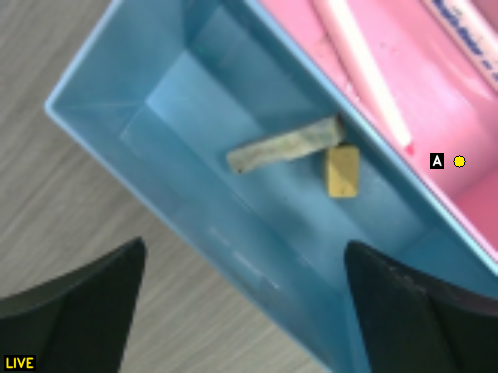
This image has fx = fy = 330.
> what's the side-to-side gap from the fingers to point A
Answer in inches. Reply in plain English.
Taken left-right from the claw, point A is located 4.3 in to the right.
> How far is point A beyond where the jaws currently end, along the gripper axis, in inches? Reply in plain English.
In the gripper's forward direction, the gap from the tips to point A measures 1.8 in.
